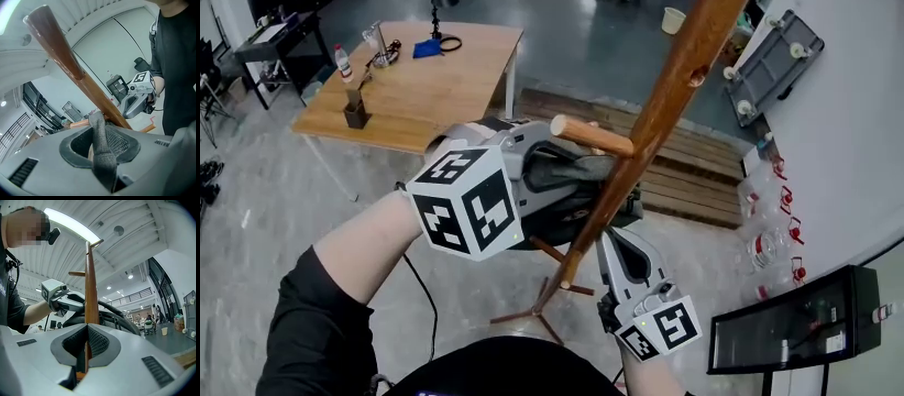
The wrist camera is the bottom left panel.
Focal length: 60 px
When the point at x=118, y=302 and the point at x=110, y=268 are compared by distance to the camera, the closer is the point at x=110, y=268.
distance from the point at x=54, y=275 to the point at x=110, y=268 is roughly 2.05 m
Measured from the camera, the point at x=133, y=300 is 5.25 m away.
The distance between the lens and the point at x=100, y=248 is 1.22 m.
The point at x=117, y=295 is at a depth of 5.61 m.
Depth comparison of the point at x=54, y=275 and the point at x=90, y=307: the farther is the point at x=54, y=275.
